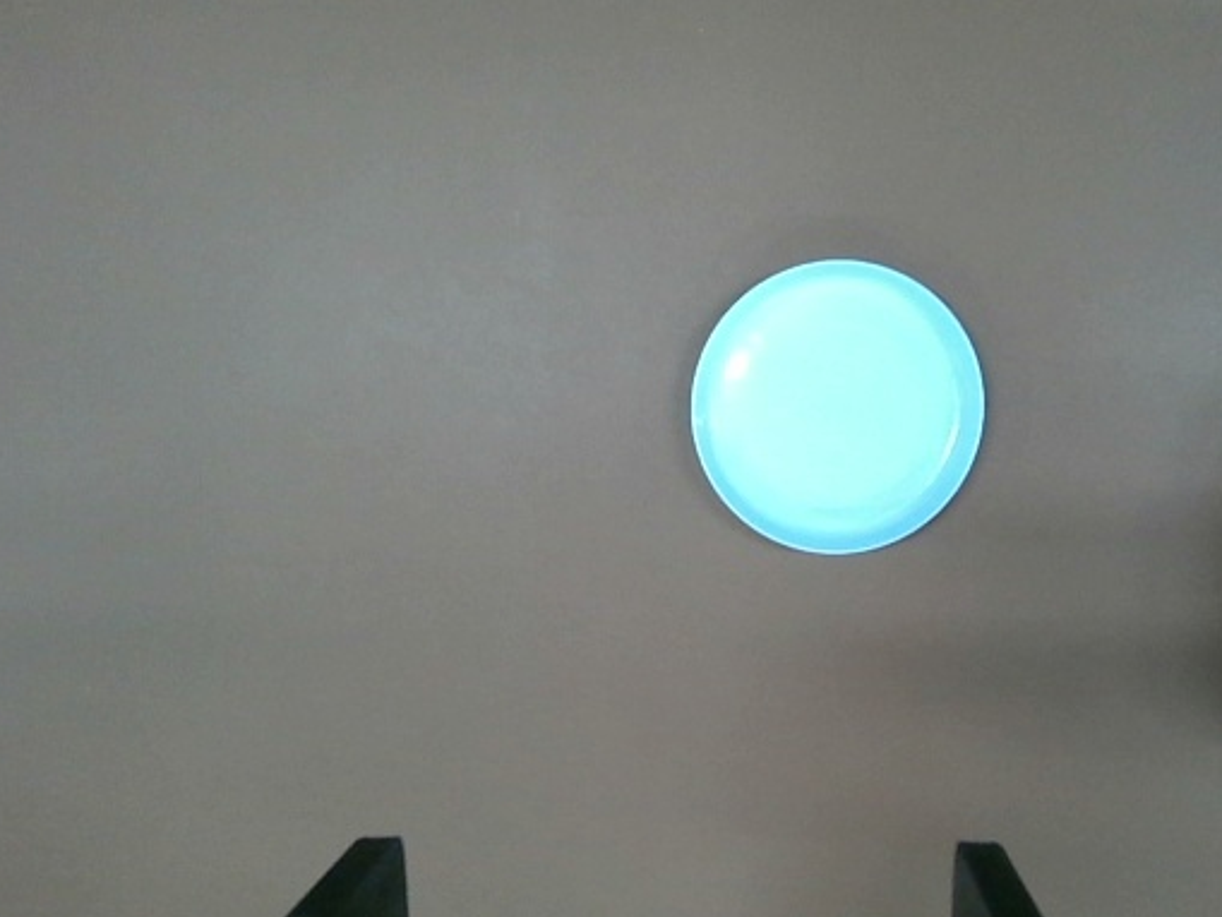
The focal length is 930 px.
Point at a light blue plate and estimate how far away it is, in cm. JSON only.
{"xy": [839, 390], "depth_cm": 60.3}
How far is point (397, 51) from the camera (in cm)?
59.7
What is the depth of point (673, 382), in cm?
61.5
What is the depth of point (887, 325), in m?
0.594
